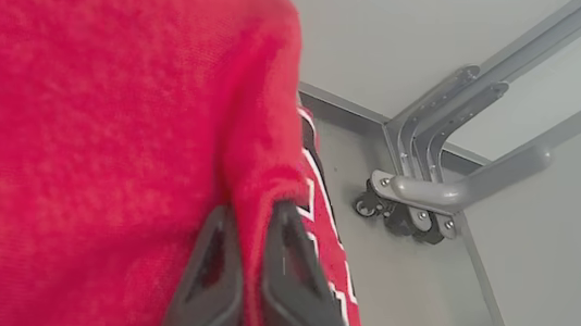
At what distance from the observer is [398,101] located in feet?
2.90

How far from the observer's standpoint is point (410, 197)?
762 millimetres

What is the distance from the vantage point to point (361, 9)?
0.70m

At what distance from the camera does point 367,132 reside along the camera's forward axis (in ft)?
2.86

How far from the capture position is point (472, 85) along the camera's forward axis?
2.611ft

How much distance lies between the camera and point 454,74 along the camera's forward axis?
0.83 meters
